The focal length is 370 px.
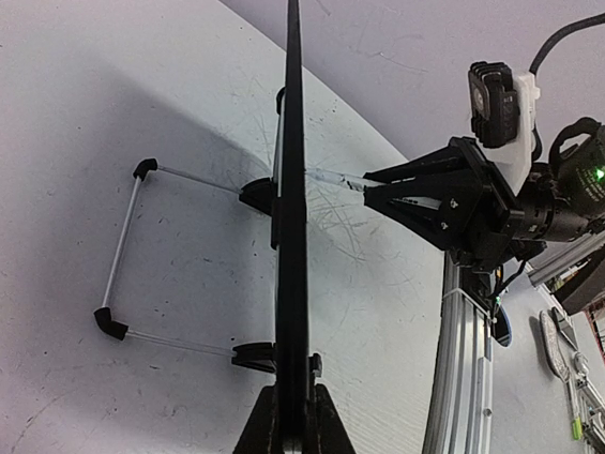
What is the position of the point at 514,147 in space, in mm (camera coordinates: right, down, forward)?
(144, -53, 214)

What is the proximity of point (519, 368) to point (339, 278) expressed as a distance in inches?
15.65

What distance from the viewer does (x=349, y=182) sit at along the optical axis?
10.10 inches

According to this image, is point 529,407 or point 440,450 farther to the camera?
point 529,407

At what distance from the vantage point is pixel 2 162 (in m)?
0.217

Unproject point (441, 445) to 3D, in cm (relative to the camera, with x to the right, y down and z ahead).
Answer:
(14.3, 22.5, 31.0)

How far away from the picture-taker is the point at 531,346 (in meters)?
0.585

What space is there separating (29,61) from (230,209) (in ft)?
0.890

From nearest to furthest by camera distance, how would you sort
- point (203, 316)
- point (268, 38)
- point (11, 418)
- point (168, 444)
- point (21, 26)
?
point (11, 418)
point (168, 444)
point (203, 316)
point (21, 26)
point (268, 38)

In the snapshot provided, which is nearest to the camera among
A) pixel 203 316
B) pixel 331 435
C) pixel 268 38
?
pixel 331 435

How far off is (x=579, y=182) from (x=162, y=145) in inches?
14.34

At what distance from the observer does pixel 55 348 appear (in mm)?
184

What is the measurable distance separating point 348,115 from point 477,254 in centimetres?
45.1

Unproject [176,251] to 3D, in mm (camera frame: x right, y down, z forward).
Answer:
(-101, 20, 280)

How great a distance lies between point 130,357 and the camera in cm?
21.3

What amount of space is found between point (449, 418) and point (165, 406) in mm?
293

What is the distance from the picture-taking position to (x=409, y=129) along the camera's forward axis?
2.219 ft

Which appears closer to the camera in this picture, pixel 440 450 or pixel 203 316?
pixel 203 316

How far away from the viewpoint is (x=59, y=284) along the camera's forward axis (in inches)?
8.16

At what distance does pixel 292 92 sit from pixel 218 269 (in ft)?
0.693

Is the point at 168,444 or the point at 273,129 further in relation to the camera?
the point at 273,129

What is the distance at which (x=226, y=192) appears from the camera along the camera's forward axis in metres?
0.349

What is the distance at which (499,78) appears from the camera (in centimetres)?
18.8
